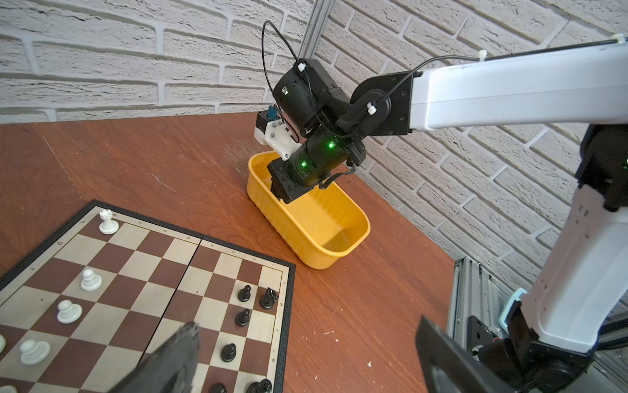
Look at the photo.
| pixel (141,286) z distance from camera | 25.2 centimeters. |
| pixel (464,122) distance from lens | 23.7 centimeters. |
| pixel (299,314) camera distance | 32.6 centimeters. |
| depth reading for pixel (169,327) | 23.8 centimeters. |
